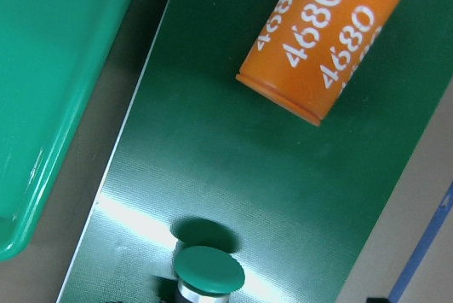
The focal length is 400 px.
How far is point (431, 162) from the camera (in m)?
0.291
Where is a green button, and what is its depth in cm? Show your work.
Location: (206, 268)
Endpoints: (178, 255), (242, 285)
Apparent size = sqrt((242 - 178)^2 + (285 - 255)^2) = 71 px
Real size ≈ 3.7 cm
Depth = focal length * real size / apparent size = 400 * 3.7 / 71 = 20.8 cm
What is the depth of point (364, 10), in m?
0.167
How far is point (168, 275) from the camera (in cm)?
22.8
